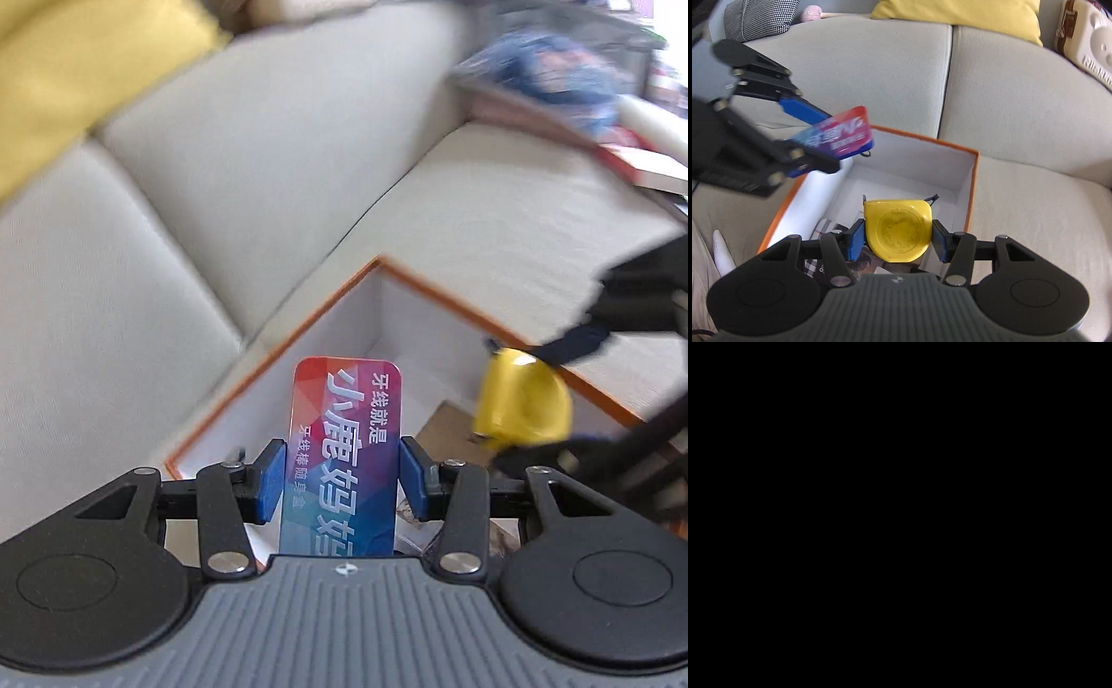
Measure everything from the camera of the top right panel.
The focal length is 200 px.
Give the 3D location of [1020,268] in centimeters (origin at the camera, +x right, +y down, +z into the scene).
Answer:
(4.3, 3.2, 5.9)

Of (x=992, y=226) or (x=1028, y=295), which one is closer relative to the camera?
(x=1028, y=295)

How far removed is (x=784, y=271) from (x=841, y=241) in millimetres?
43

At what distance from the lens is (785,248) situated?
73mm

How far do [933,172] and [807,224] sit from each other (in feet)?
0.749

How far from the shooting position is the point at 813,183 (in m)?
0.267

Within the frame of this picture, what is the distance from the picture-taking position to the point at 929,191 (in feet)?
1.174

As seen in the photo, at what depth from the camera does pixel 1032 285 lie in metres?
0.049

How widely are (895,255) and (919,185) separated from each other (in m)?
0.253

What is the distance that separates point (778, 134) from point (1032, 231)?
67.9 cm

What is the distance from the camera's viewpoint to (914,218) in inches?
4.81

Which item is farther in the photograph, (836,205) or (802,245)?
(836,205)

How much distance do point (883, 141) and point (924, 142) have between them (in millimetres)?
70

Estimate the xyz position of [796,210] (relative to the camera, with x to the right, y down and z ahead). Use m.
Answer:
(-0.151, 0.038, 0.238)

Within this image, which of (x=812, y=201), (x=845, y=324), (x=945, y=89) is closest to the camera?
(x=845, y=324)

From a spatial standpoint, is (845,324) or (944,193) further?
(944,193)

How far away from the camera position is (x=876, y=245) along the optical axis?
119 mm

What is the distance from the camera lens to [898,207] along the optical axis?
4.80 inches

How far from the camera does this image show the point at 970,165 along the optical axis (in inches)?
11.62

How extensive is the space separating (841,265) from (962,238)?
0.197 ft

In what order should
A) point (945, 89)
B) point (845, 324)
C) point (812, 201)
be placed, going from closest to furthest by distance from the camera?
point (845, 324)
point (812, 201)
point (945, 89)

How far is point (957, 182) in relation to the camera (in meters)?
0.334

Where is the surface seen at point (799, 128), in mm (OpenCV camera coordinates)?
(-306, -155, 488)
